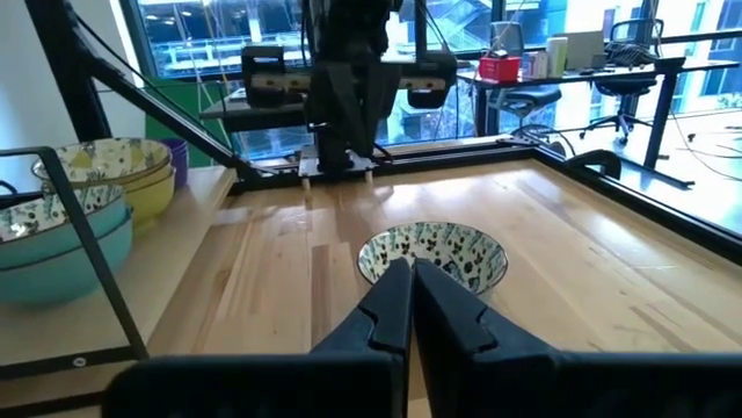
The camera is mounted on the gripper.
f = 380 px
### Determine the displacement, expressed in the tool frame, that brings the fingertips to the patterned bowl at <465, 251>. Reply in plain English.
Measured from the fingertips in the gripper frame, the patterned bowl at <465, 251> lies 7.0 cm right, 9.8 cm down and 21.3 cm forward.

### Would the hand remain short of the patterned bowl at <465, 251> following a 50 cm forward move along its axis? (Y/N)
N

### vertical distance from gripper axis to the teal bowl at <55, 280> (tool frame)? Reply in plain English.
The vertical component of the teal bowl at <55, 280>'s offset from the gripper axis, in the wrist image, is 8.1 cm down.

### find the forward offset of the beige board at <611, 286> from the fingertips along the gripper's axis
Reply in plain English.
Along the gripper's pointing direction, the beige board at <611, 286> lies ahead of the fingertips by 20.4 cm.

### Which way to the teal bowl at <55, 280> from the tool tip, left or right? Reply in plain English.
Relative to the gripper, the teal bowl at <55, 280> is on the left.

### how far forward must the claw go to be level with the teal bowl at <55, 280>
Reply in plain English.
Measured along the approach axis, the fingertips are short of the teal bowl at <55, 280> by 13.2 cm.

